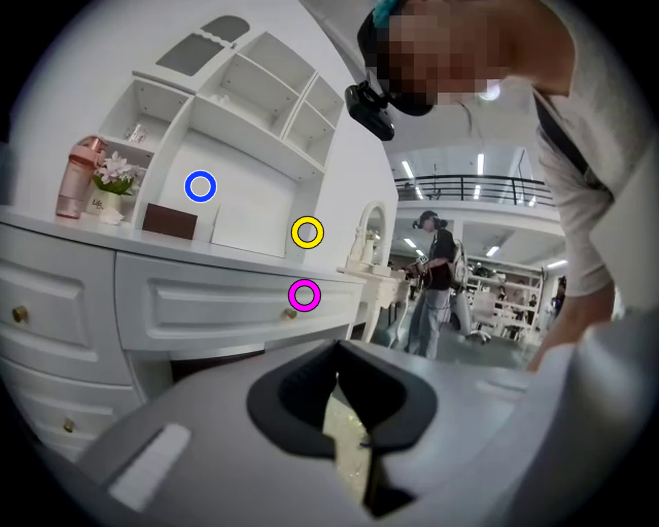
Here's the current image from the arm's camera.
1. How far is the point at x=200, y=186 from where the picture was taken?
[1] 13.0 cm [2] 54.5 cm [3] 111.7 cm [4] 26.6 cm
[2] 54.5 cm
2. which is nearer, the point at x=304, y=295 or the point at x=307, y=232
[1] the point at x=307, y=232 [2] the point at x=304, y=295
[2] the point at x=304, y=295
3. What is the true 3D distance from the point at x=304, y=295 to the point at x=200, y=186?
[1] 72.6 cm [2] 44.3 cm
[1] 72.6 cm
